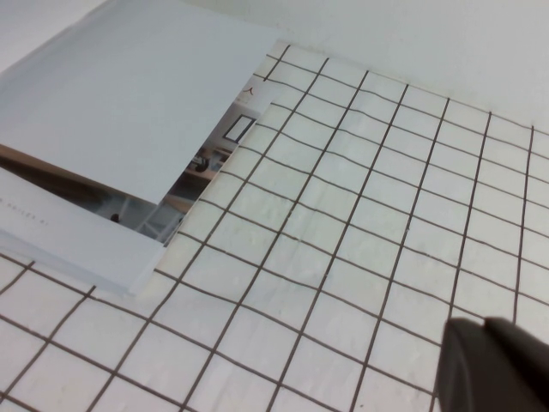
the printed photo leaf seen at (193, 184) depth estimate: 0.417m.
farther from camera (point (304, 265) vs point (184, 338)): Point (304, 265).
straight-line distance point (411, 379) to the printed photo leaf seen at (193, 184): 0.217m.
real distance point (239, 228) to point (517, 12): 0.336m.
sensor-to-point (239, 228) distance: 0.404m.
